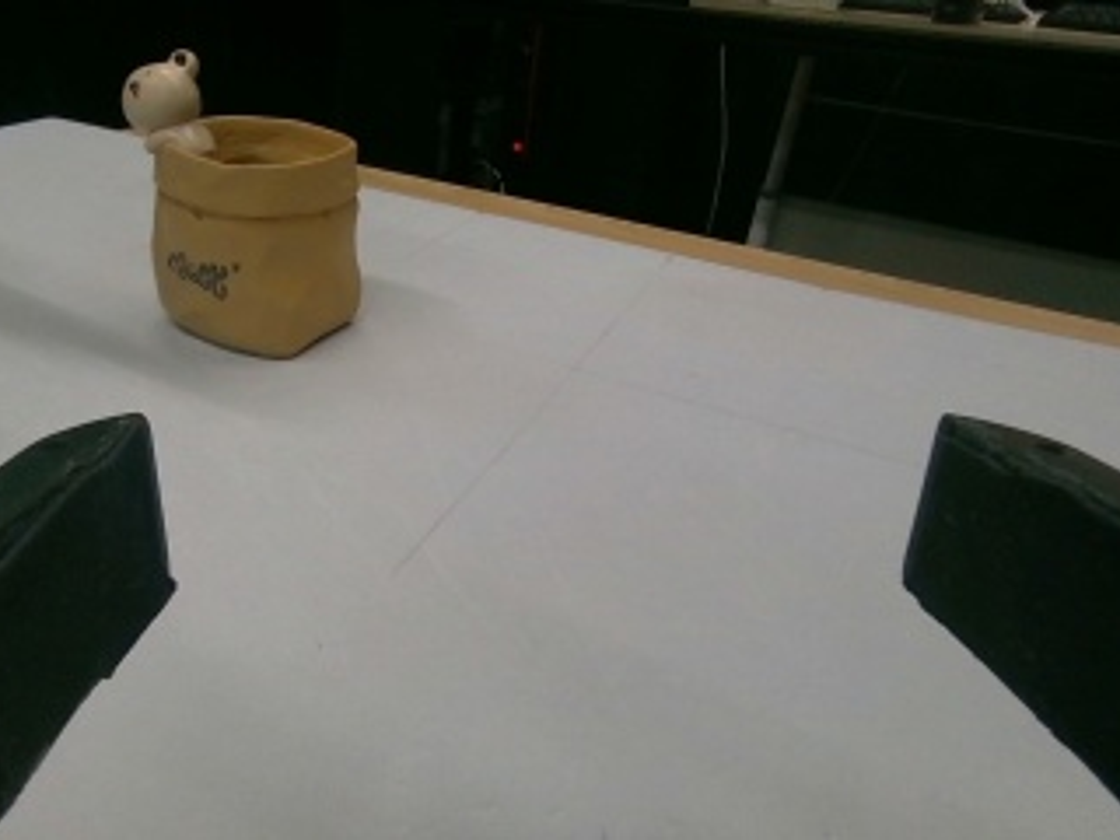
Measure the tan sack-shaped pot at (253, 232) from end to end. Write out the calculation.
Physical span ≈ 7.9 cm
Edge pixels: (152, 238), (355, 238)
Span in the image = 355 - 152 = 203 px
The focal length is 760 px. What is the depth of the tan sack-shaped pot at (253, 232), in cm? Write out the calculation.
Distance = focal length · physical span / span in the image = 760 · 7.9 / 203 = 29.6 cm
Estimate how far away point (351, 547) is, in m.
0.217
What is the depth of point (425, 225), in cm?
44.3
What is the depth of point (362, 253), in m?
0.404
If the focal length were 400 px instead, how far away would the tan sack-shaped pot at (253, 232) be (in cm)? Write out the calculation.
Distance = focal length · physical span / span in the image = 400 · 7.9 / 203 = 15.6 cm
